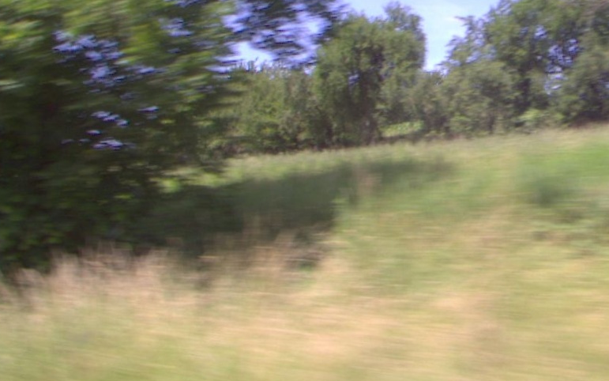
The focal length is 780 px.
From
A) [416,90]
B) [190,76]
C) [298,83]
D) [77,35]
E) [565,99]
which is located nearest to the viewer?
[77,35]

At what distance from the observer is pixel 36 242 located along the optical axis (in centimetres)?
1200

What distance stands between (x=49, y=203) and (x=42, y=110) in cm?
123

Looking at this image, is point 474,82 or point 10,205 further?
point 474,82

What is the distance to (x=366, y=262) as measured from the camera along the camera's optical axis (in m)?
10.3

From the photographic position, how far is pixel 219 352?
20.7 ft

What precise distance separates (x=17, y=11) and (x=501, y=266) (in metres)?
5.57

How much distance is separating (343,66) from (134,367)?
36857 millimetres

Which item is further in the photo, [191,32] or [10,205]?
[10,205]

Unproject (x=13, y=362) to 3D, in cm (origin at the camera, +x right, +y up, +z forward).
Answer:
(-244, -143, 730)

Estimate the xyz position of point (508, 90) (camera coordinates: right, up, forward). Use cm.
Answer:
(887, 426, 3309)

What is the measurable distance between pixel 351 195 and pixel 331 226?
610 millimetres

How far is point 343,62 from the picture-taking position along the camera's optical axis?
138ft

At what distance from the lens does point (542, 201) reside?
30.9 feet

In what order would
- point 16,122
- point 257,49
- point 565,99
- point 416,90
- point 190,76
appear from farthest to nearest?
point 416,90, point 565,99, point 257,49, point 16,122, point 190,76

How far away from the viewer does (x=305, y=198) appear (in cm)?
1285

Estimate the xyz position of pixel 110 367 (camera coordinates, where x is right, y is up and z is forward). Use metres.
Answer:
(-1.40, -1.27, 6.16)

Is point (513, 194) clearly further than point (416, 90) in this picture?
No

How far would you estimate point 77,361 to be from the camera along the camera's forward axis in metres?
6.85

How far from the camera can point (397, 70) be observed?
41227 millimetres

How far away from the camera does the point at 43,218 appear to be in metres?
11.5

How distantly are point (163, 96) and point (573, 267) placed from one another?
4.89 metres

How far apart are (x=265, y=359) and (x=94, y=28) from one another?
429 cm
